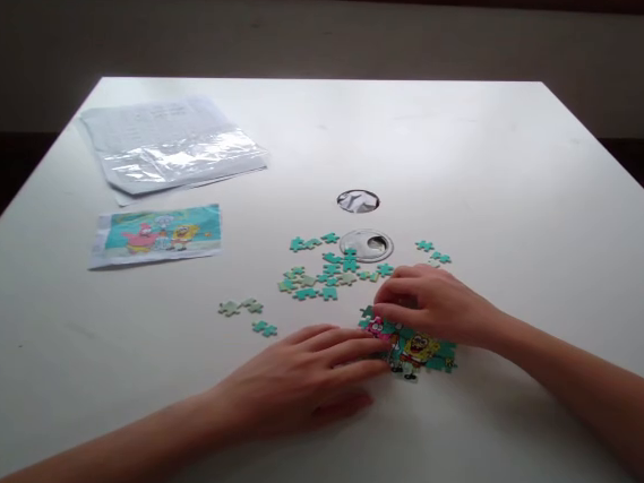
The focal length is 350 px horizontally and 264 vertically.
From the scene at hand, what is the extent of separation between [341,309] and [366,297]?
3.4cm

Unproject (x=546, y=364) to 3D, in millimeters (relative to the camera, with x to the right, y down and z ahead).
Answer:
(185, 133, 264)

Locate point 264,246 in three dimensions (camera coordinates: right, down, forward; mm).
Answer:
(-68, 10, 451)

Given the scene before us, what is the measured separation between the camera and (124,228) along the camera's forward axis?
0.487m

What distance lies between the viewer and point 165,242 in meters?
0.464

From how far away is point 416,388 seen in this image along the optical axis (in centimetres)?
31.6

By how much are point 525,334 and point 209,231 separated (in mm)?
390

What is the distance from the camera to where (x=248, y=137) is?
61.1 centimetres

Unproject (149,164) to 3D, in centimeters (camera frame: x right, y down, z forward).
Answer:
(-25.1, -15.0, 56.4)

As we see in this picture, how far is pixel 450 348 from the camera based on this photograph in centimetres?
34.4

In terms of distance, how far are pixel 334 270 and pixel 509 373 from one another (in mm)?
233

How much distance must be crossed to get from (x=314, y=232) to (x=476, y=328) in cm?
25.5

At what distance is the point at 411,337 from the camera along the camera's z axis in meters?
0.354

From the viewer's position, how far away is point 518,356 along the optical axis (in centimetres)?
27.5

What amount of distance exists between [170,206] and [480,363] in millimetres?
463

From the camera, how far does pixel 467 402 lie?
0.988ft

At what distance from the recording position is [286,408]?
266 millimetres
